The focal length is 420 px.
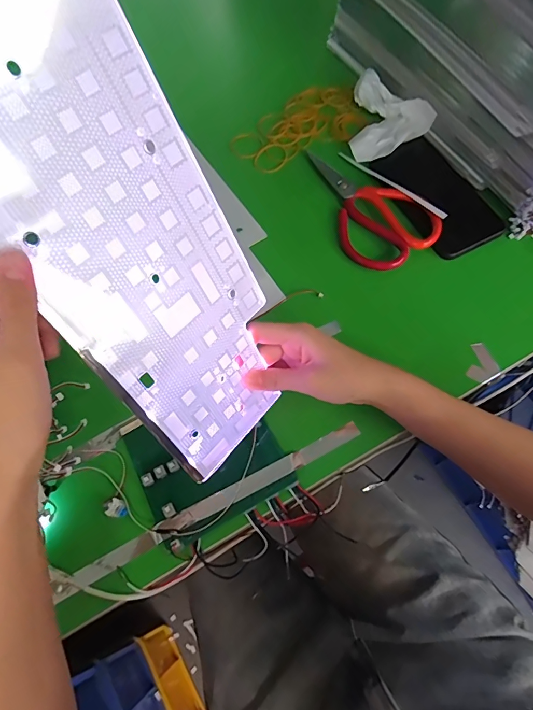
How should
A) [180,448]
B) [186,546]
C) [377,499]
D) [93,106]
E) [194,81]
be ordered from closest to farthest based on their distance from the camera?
[93,106], [180,448], [186,546], [377,499], [194,81]

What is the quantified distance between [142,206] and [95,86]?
0.197 feet

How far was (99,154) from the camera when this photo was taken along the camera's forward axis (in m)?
0.221

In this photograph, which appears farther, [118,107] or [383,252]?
[383,252]

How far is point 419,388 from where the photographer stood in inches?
12.77

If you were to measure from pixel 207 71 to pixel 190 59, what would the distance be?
58 mm

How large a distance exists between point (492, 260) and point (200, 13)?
3.679 feet

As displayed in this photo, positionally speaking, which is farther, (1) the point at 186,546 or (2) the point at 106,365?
(1) the point at 186,546

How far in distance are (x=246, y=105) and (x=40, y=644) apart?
1.438 m

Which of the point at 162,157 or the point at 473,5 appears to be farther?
the point at 473,5

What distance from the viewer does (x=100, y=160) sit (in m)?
0.222

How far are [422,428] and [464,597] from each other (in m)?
0.213

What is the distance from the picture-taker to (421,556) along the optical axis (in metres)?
0.461

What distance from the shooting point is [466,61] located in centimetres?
39.5

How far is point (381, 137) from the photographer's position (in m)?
0.502

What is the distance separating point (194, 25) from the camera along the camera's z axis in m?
1.162

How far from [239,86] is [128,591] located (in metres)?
1.369

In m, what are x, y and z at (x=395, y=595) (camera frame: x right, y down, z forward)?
(0.134, 0.250, 0.432)

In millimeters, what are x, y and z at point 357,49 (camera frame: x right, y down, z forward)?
(120, -404, 550)

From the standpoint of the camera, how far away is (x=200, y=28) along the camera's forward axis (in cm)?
116.4

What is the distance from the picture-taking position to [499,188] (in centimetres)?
45.0

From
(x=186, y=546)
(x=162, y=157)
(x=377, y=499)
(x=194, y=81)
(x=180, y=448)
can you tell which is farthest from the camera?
(x=194, y=81)

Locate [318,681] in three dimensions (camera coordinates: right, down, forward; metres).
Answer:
(0.052, 0.327, 0.417)
